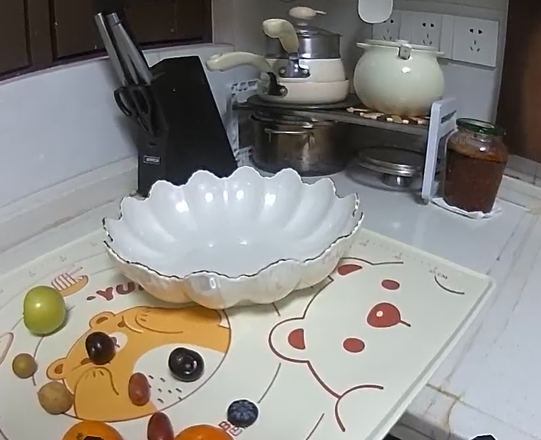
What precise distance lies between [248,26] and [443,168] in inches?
19.94

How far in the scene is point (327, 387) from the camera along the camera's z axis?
30.4 cm

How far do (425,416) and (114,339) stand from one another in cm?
28.6

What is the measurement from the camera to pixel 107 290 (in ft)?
1.460

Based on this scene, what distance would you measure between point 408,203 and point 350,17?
440 millimetres

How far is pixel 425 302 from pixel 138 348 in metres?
0.290

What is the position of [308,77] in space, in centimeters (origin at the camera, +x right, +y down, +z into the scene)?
(6.6, -26.1, 72.2)

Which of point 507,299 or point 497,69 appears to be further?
point 497,69

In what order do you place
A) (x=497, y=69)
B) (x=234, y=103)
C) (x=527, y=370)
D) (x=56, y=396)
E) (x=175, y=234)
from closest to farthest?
(x=56, y=396) → (x=527, y=370) → (x=175, y=234) → (x=497, y=69) → (x=234, y=103)

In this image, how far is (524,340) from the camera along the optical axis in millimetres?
348

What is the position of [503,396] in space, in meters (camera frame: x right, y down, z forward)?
(0.196, 0.137, 0.284)

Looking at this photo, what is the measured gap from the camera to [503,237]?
563 millimetres

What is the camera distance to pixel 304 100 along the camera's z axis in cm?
73.3

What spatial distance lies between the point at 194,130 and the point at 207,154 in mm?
54

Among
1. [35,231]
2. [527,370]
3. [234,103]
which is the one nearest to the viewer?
[527,370]

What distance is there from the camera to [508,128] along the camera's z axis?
2.135ft

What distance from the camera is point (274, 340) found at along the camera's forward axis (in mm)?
359

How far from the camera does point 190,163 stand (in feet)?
2.262

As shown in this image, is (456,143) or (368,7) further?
(368,7)

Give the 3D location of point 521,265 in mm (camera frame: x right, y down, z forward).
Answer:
(336, 45, 487)

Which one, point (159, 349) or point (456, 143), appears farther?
point (456, 143)

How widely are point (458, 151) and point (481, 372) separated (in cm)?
40.1

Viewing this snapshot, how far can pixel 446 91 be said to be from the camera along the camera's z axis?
73.8cm
